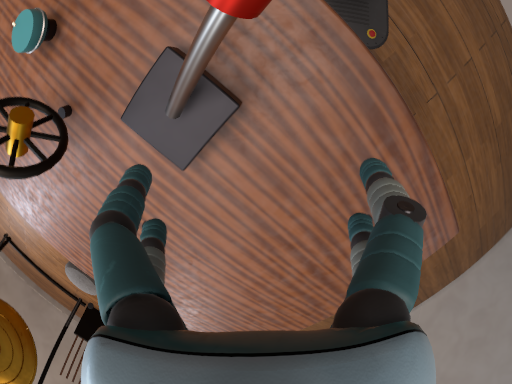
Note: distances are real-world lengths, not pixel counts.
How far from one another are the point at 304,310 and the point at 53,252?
3.136 m

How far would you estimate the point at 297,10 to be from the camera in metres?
0.363

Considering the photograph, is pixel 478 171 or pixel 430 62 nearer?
pixel 430 62

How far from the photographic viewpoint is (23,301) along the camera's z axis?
7.846 ft

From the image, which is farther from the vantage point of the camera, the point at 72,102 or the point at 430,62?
the point at 430,62

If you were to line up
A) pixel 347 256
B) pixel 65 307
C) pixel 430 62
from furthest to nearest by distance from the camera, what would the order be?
pixel 65 307, pixel 430 62, pixel 347 256

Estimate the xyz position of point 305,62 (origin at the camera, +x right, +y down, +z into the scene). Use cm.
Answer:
(10.5, -27.5, 42.2)

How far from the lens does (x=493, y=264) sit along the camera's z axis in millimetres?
1685

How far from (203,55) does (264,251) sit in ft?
1.906

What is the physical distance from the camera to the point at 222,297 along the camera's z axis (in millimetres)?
845

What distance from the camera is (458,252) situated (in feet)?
5.960

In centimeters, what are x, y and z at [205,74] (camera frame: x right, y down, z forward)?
(-9.9, -23.1, 40.0)

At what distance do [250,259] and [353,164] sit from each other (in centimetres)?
43.1

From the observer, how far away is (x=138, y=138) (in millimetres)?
521

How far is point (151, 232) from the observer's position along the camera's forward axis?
0.121 metres

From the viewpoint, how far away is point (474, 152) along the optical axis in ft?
4.065

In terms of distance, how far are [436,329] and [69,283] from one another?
5194 mm

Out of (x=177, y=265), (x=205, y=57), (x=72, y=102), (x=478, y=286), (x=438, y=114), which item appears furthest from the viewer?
(x=478, y=286)

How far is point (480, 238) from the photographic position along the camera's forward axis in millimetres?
1718

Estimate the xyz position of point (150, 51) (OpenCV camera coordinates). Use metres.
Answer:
(-0.240, -0.319, 0.411)

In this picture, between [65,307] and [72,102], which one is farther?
[65,307]

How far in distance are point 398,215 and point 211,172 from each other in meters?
0.527

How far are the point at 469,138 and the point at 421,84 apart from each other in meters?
0.687
